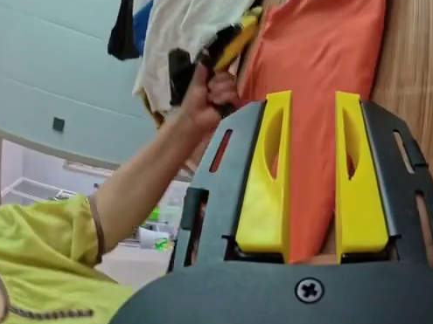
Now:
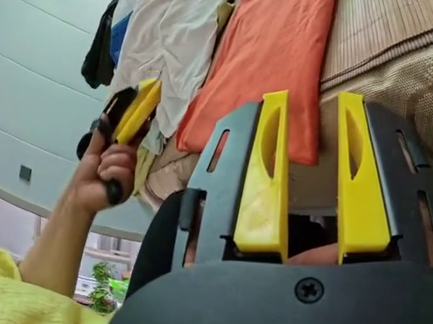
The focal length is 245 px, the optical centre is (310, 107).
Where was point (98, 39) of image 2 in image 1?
[121, 19]
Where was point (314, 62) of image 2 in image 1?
[321, 233]
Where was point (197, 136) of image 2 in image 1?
hidden
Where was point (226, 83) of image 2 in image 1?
hidden
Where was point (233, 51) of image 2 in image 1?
hidden
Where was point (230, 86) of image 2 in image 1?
hidden
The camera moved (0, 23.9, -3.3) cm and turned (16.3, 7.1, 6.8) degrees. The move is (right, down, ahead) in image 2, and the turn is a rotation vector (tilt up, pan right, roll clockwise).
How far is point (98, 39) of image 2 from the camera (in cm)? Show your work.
In image 1: (121, 19)
Lens distortion: too large to triangulate
Estimated depth ~ 75.6 cm
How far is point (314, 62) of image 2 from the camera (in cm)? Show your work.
In image 1: (321, 233)
Lens distortion: too large to triangulate
Estimated depth ~ 22.8 cm
